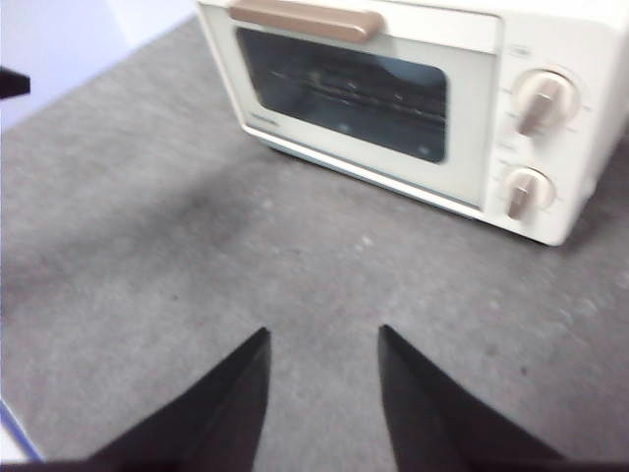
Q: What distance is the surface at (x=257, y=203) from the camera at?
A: 488 mm
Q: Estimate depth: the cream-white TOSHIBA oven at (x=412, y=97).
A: 349 mm
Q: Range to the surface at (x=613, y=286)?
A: 351 mm
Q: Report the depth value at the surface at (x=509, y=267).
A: 379 mm
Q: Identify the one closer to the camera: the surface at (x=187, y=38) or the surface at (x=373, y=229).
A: the surface at (x=373, y=229)
